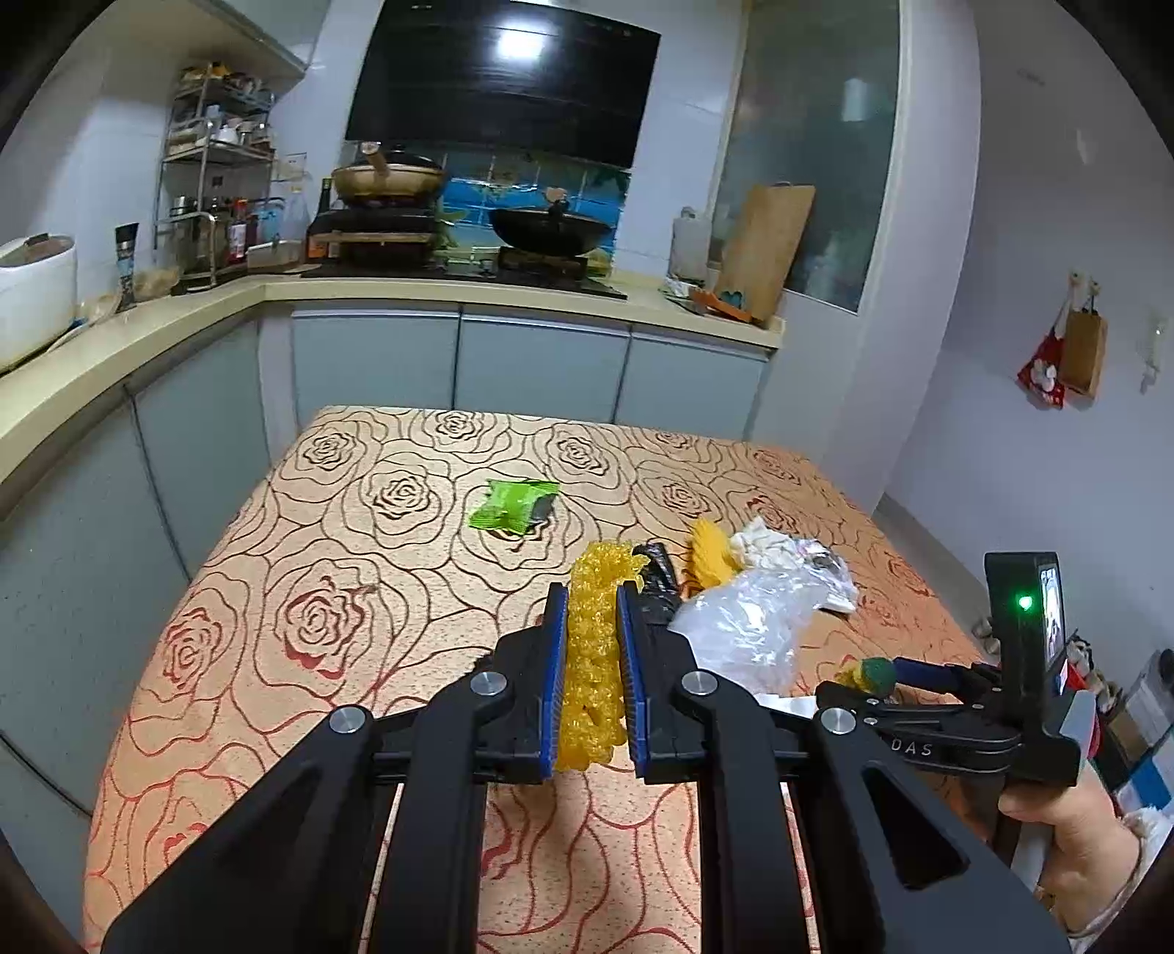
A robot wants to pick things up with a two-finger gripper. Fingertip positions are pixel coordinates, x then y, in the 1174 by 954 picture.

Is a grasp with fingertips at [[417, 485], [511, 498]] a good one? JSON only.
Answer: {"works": false, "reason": "finger_hits_object"}

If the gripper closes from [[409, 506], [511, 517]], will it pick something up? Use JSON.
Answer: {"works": false, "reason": "finger_hits_object"}

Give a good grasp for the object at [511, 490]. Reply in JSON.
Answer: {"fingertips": [[465, 504], [566, 515]]}

